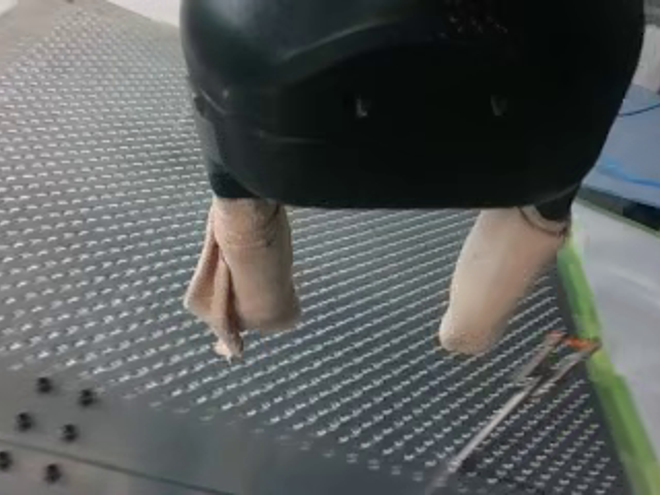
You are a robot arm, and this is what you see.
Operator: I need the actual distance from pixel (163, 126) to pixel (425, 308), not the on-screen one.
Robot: Approximately 14.6 inches
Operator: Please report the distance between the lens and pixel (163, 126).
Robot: Approximately 29.5 inches
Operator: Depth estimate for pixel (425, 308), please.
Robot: Approximately 26.8 inches
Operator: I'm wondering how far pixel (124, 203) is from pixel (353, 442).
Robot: Approximately 12.6 inches
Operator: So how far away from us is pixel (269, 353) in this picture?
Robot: Approximately 21.5 inches
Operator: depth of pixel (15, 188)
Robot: Approximately 22.7 inches
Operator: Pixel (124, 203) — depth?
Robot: Approximately 24.4 inches
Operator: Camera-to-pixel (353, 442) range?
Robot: Approximately 20.0 inches
